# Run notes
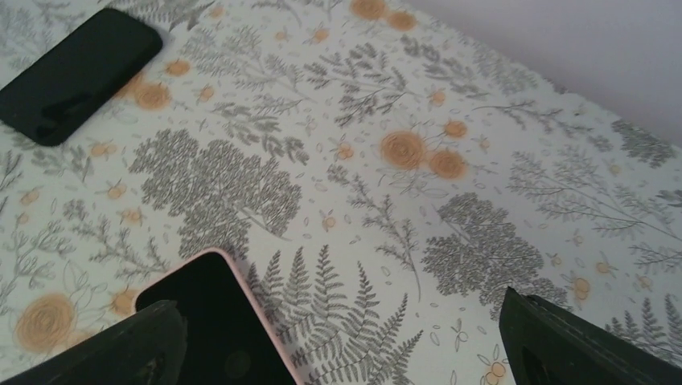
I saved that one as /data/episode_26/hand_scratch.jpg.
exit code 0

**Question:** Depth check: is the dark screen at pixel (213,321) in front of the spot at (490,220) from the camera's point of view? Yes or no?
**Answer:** yes

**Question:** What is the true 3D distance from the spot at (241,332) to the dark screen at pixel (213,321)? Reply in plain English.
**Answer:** The spot at (241,332) and the dark screen at pixel (213,321) sit about 2.2 cm from each other.

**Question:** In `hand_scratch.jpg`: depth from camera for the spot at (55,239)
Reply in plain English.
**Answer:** From the lens, the spot at (55,239) is about 27.0 cm away.

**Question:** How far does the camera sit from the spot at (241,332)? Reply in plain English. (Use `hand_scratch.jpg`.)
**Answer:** As far as I can tell, the spot at (241,332) is 23.8 cm from the camera.

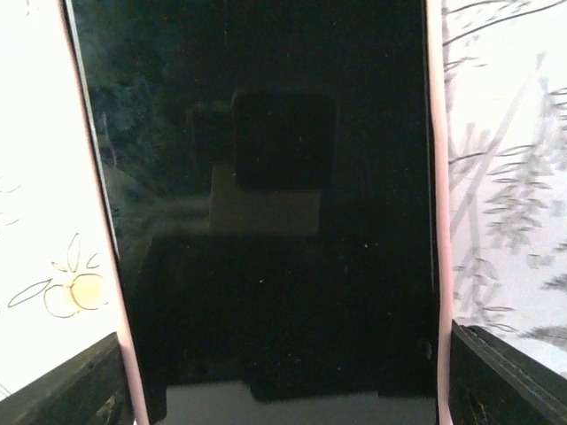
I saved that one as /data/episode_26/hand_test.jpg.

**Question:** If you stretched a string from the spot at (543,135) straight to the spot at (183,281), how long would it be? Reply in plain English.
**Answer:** As the crow flies, the spot at (543,135) to the spot at (183,281) is 10.3 cm.

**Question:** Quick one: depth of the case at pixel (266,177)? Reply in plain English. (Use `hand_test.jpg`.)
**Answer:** Measured from the camera, the case at pixel (266,177) is 8.1 cm away.

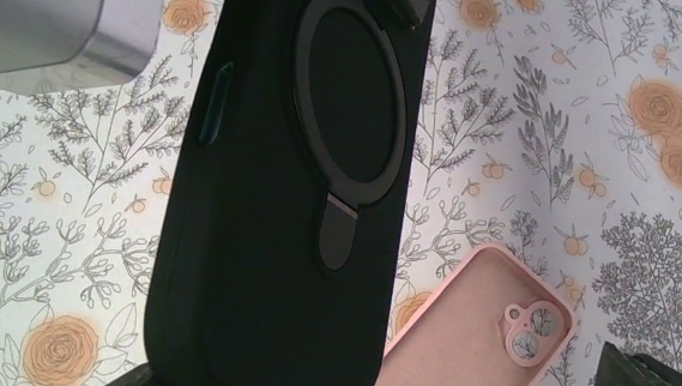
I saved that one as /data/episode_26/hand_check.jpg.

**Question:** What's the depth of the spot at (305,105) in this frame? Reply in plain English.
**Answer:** The spot at (305,105) has a depth from the camera of 11.7 cm.

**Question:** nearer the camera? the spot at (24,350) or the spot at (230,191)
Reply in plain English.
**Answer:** Looking at the spot at (24,350) and the spot at (230,191), what sits nearer the lens is the spot at (230,191).

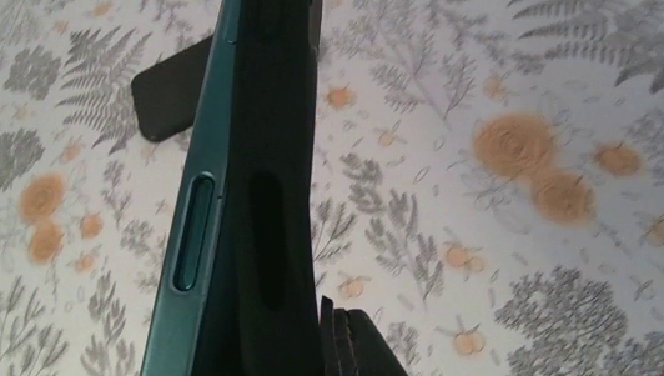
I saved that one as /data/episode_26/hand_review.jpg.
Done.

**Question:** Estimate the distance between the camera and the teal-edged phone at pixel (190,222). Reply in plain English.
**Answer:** From the lens, the teal-edged phone at pixel (190,222) is about 7.9 cm away.

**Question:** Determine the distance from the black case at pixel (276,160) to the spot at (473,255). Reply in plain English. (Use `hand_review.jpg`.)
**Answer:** Taking depth into account, the black case at pixel (276,160) and the spot at (473,255) are 25.1 cm apart.

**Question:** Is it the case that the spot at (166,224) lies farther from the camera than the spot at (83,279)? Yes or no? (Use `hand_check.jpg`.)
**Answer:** no

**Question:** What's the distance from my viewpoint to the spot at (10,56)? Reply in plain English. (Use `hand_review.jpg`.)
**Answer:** Relative to the camera, the spot at (10,56) sits at a depth of 47.9 cm.

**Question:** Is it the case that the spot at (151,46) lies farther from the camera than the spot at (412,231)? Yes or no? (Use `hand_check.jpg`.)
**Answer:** no

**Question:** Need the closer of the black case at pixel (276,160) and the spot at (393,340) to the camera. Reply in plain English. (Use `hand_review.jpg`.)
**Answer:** Of the black case at pixel (276,160) and the spot at (393,340), nearest the camera position is the black case at pixel (276,160).

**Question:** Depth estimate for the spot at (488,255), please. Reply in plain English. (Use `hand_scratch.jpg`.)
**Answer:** The spot at (488,255) is at a depth of 27.4 cm.

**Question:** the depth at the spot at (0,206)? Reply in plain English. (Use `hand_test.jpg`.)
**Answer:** The depth of the spot at (0,206) is 9.2 cm.

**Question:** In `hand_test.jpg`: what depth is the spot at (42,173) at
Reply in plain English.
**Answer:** The picture puts the spot at (42,173) at a depth of 9.1 cm.

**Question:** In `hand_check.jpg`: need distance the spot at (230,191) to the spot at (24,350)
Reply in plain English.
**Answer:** Straight-line distance, the spot at (230,191) to the spot at (24,350): 26.0 cm.

